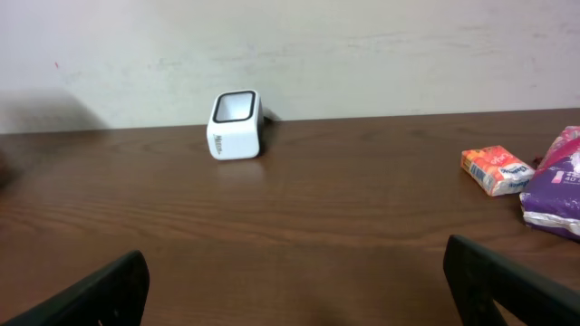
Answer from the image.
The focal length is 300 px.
<question>How much more depth does the surface at (50, 76) have than the surface at (176, 158) (mm)? Answer in JSON.</question>
<answer>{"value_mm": 146}</answer>
<question>With the surface at (441, 35) as zero, what's the depth of the surface at (91, 128) (mm)? Answer in JSON.</question>
<answer>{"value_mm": 259}</answer>
<question>Which of the surface at (576, 176) and the surface at (333, 17) is at the front, depth-wise? Answer in JSON.</question>
<answer>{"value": "surface at (576, 176)"}</answer>
<question>depth from camera for the surface at (100, 132)
In mm, please. Answer in JSON.</question>
<answer>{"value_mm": 737}</answer>
<question>Between the surface at (91, 128) and the surface at (50, 76), what's the distance (mm)? Answer in JSON.</question>
<answer>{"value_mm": 146}</answer>
<question>How far apart, point to point, are the surface at (441, 35) and the surface at (100, 132) (mm)? Answer in JSON.</question>
<answer>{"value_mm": 789}</answer>
